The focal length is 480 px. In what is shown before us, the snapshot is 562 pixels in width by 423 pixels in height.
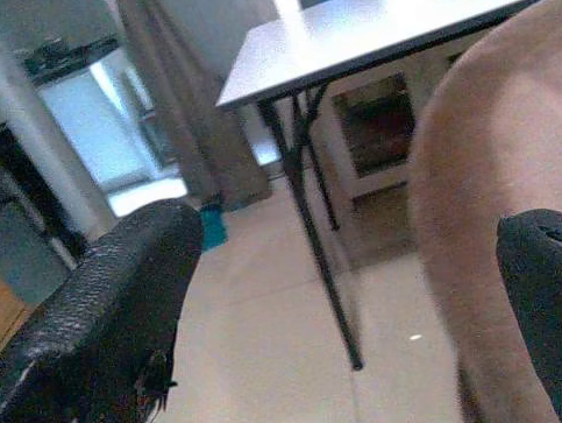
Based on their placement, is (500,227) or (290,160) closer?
(500,227)

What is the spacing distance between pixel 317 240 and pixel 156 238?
0.80m

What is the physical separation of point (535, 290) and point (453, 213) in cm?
34.9

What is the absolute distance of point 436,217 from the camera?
1.388 ft

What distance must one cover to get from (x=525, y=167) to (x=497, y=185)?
48mm

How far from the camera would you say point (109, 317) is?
0.07m

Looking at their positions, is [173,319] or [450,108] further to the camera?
[450,108]

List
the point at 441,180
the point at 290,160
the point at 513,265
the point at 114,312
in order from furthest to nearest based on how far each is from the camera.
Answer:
the point at 290,160, the point at 441,180, the point at 513,265, the point at 114,312

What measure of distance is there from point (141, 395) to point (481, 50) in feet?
1.92

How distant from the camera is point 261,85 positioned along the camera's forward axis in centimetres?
73.5

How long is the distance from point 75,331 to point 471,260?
1.216ft

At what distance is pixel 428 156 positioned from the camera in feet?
1.53

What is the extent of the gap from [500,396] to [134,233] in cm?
35.8

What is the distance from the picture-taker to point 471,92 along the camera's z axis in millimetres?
501

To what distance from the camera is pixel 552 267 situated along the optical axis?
7.7 cm

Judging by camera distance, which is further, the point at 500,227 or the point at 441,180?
the point at 441,180

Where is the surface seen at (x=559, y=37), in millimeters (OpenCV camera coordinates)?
(318, -198, 515)

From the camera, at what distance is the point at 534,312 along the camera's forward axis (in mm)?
84

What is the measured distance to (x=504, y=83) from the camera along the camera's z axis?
0.50 meters

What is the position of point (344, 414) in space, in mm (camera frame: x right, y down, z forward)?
(133, 416, 991)

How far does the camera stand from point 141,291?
0.07 metres

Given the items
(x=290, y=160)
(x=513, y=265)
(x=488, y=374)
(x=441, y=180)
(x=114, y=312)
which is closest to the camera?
(x=114, y=312)

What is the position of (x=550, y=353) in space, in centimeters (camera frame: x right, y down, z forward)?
(4.7, 2.5, 8.0)
